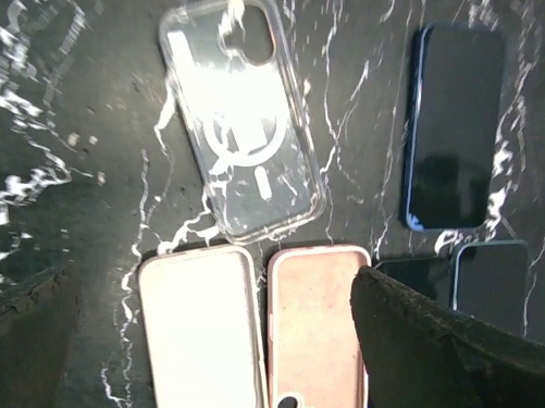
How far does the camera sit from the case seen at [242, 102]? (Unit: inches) 12.0
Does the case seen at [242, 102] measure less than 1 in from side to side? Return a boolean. false
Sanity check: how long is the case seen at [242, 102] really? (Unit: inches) 6.1
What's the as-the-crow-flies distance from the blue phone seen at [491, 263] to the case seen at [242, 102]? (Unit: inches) 9.4
